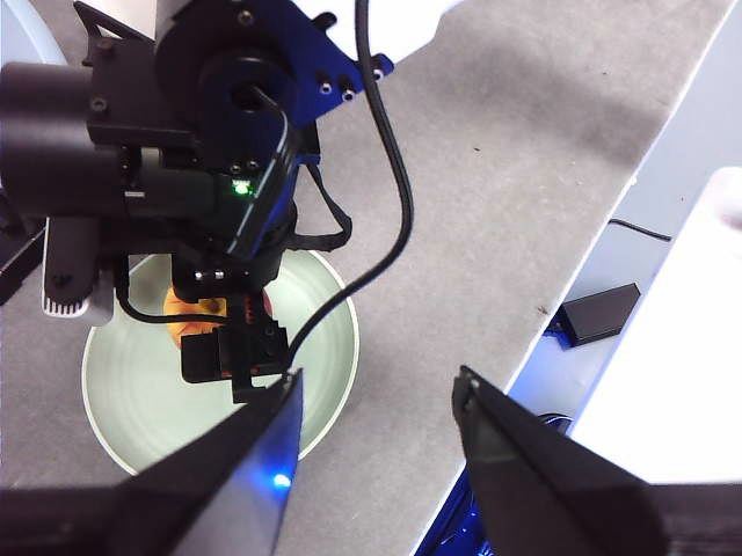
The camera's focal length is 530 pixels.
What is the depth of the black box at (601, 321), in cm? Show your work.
Physical span ≈ 10.0 cm
Opposite edges: (594, 294), (606, 337)
Span in the image = sqrt((606 - 594)^2 + (337 - 294)^2) = 45 px
Distance from the camera = focal length * physical span / span in the image = 530 * 10.0 / 45 = 117.8 cm
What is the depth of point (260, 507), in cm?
9.8
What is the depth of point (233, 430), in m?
0.096
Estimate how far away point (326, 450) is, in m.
0.379
